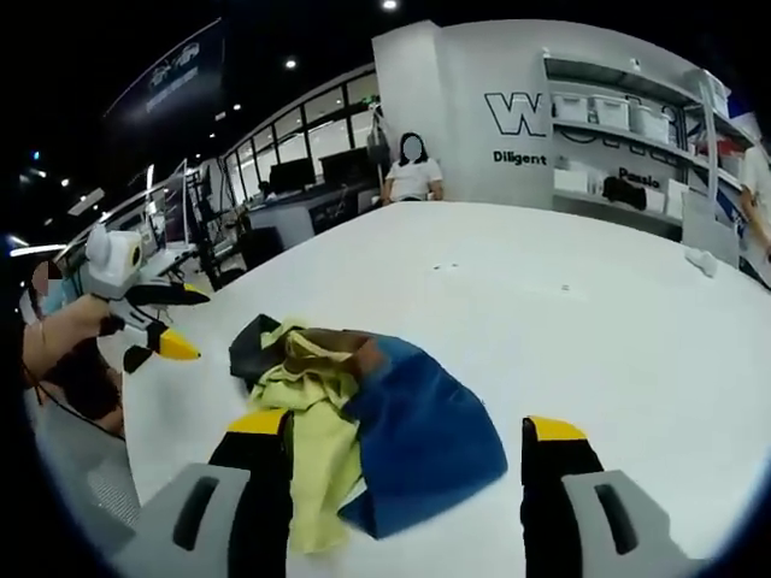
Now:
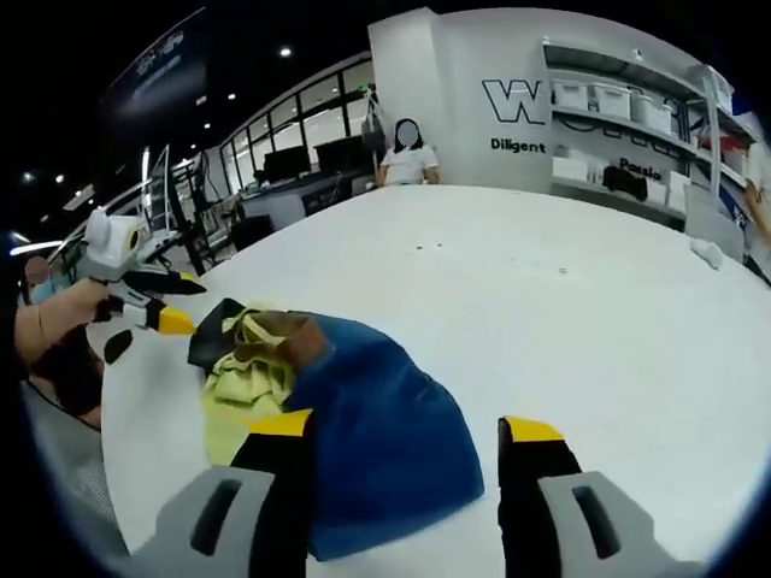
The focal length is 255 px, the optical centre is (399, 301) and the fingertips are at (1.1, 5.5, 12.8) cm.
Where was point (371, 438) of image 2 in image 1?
[413, 435]
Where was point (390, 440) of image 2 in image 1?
[430, 434]
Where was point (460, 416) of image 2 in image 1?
[484, 413]
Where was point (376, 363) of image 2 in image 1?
[415, 372]
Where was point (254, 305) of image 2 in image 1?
[292, 321]
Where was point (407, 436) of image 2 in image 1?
[444, 431]
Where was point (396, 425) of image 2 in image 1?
[434, 423]
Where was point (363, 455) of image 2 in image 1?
[409, 448]
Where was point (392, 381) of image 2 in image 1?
[428, 386]
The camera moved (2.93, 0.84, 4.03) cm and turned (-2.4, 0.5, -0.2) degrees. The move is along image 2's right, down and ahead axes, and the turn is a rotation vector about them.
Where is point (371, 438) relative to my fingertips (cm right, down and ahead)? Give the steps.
Same point in image 1: (413, 435)
Lens distortion: too large to triangulate
Depth ~ 14.9 cm
Right of the camera ~ -1.8 cm
Down from the camera ~ 9.0 cm
Offset = (right, down, depth) - fingertips = (-1.8, 9.0, 14.9) - (1.1, 5.5, 12.8) = (-2.9, 3.5, 2.1) cm
Is that point where the fingertips would close? no
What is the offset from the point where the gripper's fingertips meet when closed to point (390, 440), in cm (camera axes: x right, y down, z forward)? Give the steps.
Same point in image 1: (430, 434)
Lens distortion: too large to triangulate
Depth ~ 14.8 cm
Right of the camera ~ -0.6 cm
Down from the camera ~ 9.0 cm
Offset = (right, down, depth) - fingertips = (-0.6, 9.0, 14.8) - (1.1, 5.5, 12.8) = (-1.7, 3.5, 2.0) cm
Is that point where the fingertips would close? no
